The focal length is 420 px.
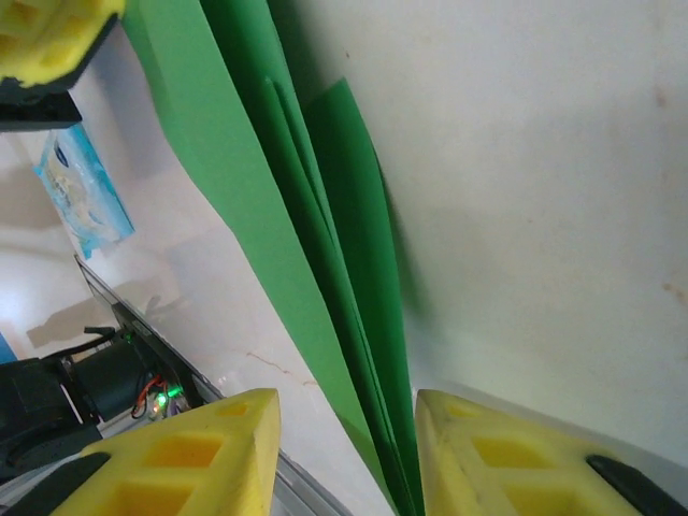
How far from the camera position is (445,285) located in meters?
0.085

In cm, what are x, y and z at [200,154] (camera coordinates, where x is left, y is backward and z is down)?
(4.2, -12.6, -3.1)

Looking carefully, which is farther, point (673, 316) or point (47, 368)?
point (47, 368)

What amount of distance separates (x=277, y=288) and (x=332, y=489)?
0.414 ft

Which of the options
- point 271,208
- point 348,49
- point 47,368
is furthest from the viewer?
point 47,368

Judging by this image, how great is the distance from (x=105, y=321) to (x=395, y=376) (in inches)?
25.11

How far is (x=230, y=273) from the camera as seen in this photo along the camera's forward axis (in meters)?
0.175

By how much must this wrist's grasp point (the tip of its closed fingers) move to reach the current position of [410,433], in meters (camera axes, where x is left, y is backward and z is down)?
(-0.014, 0.002, 0.005)

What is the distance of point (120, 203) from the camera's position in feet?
0.883

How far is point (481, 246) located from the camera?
75 millimetres

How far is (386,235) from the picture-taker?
87 millimetres

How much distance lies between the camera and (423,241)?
8.5 cm

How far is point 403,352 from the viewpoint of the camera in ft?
0.298

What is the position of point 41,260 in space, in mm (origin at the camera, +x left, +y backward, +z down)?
(433, -602, 4)

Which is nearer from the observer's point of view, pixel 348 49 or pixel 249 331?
pixel 348 49

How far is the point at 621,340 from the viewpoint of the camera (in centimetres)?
6.3

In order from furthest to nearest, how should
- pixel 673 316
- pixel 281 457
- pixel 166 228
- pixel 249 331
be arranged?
1. pixel 281 457
2. pixel 166 228
3. pixel 249 331
4. pixel 673 316

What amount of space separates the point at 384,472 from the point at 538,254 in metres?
0.062

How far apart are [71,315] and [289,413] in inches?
23.50

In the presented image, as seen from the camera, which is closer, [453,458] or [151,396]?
[453,458]

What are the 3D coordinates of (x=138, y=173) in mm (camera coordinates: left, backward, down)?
(103, -213, -43)

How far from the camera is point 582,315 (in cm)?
6.6

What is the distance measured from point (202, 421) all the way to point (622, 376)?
0.070 m

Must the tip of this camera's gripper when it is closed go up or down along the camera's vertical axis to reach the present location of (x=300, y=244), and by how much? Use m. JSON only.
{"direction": "up", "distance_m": 0.037}

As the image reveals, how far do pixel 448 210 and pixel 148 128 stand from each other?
0.479 ft

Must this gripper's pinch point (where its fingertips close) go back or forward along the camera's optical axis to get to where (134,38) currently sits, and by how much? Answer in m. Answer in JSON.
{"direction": "forward", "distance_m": 0.042}

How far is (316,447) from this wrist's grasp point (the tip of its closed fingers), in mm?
106
